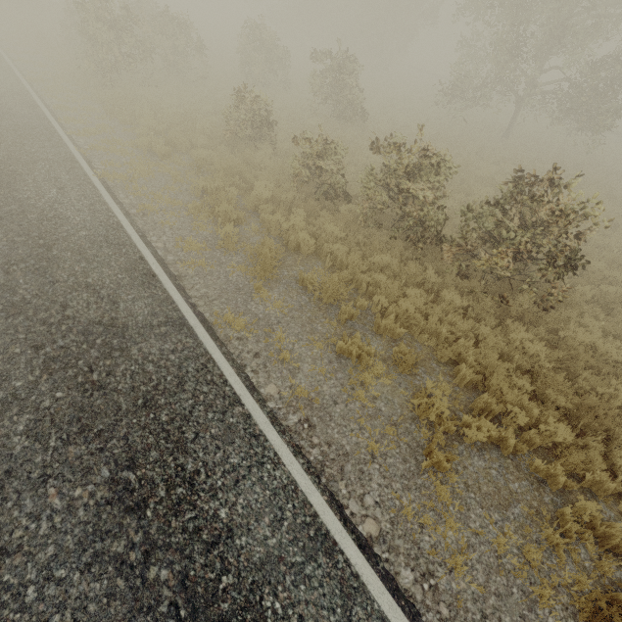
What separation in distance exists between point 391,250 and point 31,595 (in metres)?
8.84

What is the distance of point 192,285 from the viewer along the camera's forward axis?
6.63 metres

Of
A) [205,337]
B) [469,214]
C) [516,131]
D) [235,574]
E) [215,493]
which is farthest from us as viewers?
[516,131]

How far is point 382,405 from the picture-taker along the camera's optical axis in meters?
5.35

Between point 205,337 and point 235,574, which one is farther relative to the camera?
point 205,337

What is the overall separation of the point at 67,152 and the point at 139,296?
7410 millimetres

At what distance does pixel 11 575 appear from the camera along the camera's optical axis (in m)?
3.01

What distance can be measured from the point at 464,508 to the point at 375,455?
4.45ft

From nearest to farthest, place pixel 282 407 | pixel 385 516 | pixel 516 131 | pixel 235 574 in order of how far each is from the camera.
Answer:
1. pixel 235 574
2. pixel 385 516
3. pixel 282 407
4. pixel 516 131

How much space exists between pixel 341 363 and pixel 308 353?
2.14 feet

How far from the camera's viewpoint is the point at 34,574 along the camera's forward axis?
3040mm

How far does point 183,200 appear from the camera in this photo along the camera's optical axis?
360 inches

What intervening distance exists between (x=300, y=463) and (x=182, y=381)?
7.08 feet

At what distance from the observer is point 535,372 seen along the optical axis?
6.14 meters

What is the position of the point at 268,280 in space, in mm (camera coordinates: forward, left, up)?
(7203, 967, 696)

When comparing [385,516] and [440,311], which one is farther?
[440,311]

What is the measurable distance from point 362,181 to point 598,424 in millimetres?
7336

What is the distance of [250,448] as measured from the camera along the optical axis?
4308mm

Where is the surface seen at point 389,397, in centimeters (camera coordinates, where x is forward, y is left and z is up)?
(548, -137, -151)

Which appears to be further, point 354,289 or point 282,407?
point 354,289

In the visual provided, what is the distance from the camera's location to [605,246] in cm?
1150

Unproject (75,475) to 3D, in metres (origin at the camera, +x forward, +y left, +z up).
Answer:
(3.68, 2.76, -1.94)

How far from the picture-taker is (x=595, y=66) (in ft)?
51.5
